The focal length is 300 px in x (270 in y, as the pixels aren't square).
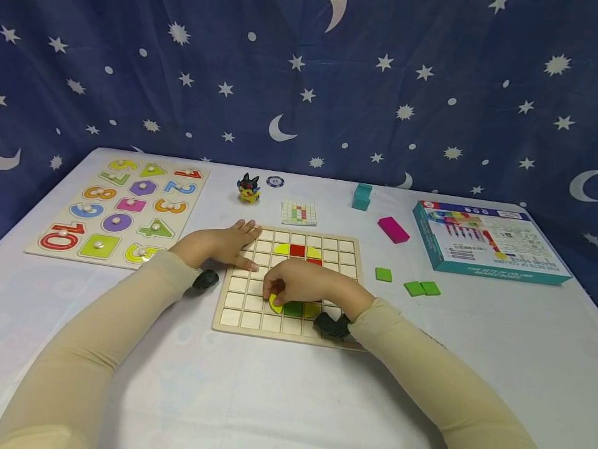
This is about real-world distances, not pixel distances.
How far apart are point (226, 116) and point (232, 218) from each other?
0.22 m

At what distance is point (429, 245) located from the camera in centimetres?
58.2

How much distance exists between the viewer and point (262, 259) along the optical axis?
497 millimetres

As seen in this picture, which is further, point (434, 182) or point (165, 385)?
point (434, 182)

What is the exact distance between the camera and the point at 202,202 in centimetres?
56.7

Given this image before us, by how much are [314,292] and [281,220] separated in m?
0.23

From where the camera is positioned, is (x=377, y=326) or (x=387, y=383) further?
(x=387, y=383)

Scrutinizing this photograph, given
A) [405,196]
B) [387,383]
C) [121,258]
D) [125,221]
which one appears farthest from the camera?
[405,196]

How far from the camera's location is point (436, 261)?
1.810 feet

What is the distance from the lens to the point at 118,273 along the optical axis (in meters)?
0.43

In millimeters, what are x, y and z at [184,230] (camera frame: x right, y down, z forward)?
(-204, 12, 511)

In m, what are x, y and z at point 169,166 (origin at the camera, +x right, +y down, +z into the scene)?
(-0.283, -0.140, 0.623)

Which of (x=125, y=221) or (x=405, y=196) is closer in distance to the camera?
(x=125, y=221)

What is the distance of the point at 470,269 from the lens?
1.812ft

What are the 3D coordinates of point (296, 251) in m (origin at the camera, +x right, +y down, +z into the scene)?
(-0.007, 0.052, 0.522)

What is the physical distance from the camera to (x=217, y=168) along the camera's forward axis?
65.5 centimetres

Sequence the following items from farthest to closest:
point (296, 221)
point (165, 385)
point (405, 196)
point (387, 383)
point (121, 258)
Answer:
point (405, 196), point (296, 221), point (121, 258), point (387, 383), point (165, 385)

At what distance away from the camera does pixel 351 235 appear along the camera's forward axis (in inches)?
22.67

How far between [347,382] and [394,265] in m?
0.23

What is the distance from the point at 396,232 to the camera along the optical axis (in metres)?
0.60

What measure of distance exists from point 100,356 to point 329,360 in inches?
10.80

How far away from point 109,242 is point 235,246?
0.699ft

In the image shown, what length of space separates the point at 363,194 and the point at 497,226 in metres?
0.26
